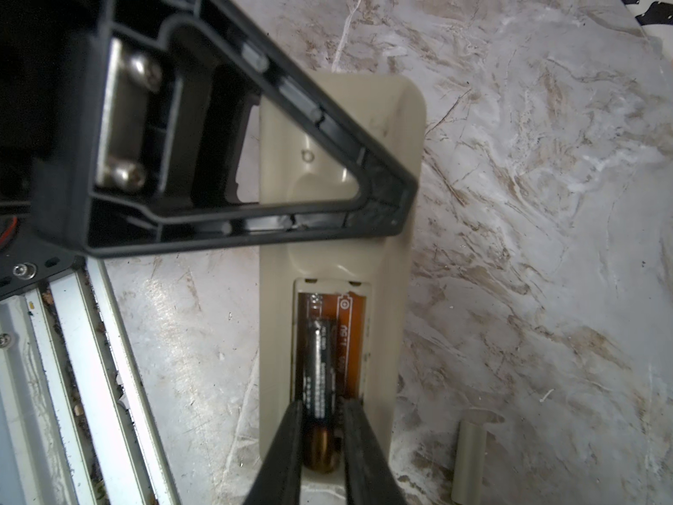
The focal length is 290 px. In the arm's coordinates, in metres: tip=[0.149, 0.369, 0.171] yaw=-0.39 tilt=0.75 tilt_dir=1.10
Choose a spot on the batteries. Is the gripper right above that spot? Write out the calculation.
Batteries: pixel (320, 355)
Going straight down, the gripper lands at: (320, 416)
Error right in the picture ≈ -0.001 m
Error up in the picture ≈ 0.018 m
Picture right, in the arm's axes = (cos(yaw), sin(yaw)) = (cos(-0.39), sin(-0.39)) = (0.925, -0.380)
Picture up, in the arm's axes = (-sin(yaw), cos(yaw)) = (0.380, 0.925)
Move = error right × picture right + error up × picture up = -0.001 × (0.925, -0.380) + 0.018 × (0.380, 0.925) = (0.006, 0.017) m
New position = tip + move = (0.149, 0.369) + (0.006, 0.017) = (0.155, 0.386) m
Length of the move = √(0.006² + 0.017²) = 0.018 m
Lined up (within 0.02 m)? 0.018 < 0.02, so yes
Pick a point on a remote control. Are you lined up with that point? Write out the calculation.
Remote control: pixel (391, 283)
Going straight down, the gripper lands at: (320, 416)
Error right in the picture ≈ 0.021 m
Error up in the picture ≈ 0.038 m
Picture right, in the arm's axes = (cos(yaw), sin(yaw)) = (cos(-0.39), sin(-0.39)) = (0.925, -0.380)
Picture up, in the arm's axes = (-sin(yaw), cos(yaw)) = (0.380, 0.925)
Move = error right × picture right + error up × picture up = 0.021 × (0.925, -0.380) + 0.038 × (0.380, 0.925) = (0.034, 0.027) m
New position = tip + move = (0.149, 0.369) + (0.034, 0.027) = (0.183, 0.396) m
Length of the move = √(0.034² + 0.027²) = 0.043 m
Lined up (within 0.02 m)? 0.043 ≥ 0.02, so no
